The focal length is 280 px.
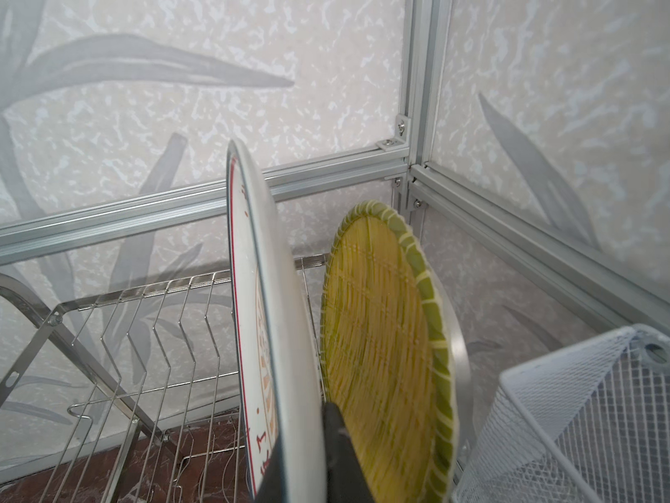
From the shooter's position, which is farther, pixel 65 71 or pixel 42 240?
pixel 42 240

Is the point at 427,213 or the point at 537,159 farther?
the point at 427,213

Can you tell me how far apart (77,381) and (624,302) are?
2.136 ft

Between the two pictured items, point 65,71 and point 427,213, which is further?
point 427,213

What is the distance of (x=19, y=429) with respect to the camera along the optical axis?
1.390 feet

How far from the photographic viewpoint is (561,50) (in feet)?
0.697

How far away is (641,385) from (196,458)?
0.546 metres

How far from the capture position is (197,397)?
52.0 cm

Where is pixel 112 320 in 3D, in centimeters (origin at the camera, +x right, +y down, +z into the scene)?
(-32.7, 9.4, 38.5)

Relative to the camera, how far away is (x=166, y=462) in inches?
17.46

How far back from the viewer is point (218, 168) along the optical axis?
1.071 ft

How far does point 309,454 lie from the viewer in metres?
0.061

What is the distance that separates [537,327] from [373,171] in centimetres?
22.6

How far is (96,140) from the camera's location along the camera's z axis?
0.890ft

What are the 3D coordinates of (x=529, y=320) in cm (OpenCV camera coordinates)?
(18.5, 6.2, 29.0)

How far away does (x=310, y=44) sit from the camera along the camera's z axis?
29.3cm

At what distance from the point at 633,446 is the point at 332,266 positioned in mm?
251

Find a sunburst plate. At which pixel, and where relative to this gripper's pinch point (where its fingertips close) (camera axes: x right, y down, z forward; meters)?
(266, 305), offset (-0.008, -0.038, -0.021)
